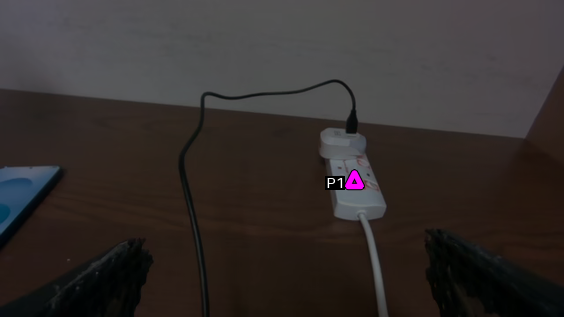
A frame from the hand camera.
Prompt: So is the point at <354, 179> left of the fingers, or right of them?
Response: right

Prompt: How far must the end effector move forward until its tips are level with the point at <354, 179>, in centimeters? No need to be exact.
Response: 26 centimetres

